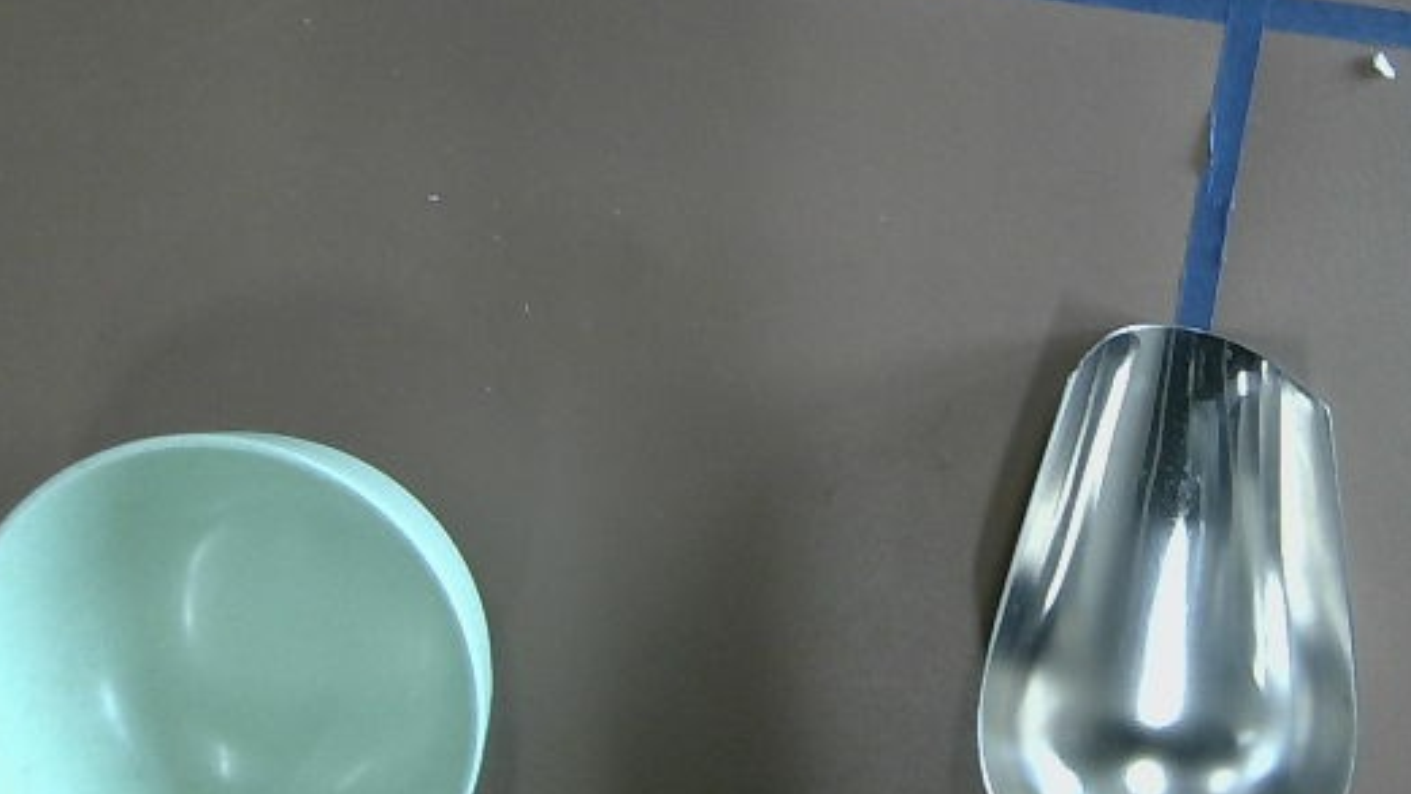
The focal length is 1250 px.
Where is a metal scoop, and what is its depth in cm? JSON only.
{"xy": [1165, 643], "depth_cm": 32.8}
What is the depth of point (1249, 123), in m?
0.341
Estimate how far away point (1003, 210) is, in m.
0.345
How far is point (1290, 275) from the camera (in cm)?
34.4
